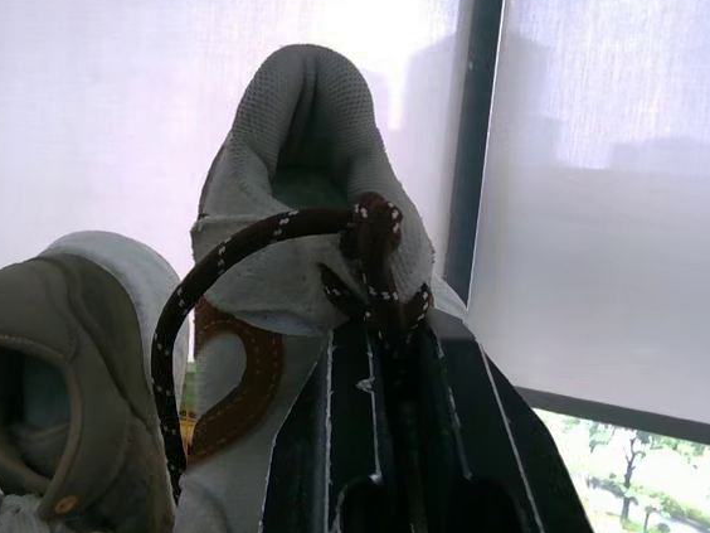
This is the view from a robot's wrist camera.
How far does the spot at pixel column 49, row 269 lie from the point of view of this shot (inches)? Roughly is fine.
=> 9
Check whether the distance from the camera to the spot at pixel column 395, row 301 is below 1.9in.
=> No
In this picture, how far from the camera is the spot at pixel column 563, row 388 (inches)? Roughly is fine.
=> 28
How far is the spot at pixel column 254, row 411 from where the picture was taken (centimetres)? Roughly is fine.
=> 10
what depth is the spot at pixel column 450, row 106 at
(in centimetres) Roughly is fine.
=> 68
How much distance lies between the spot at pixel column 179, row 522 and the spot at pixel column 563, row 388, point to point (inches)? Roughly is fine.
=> 28
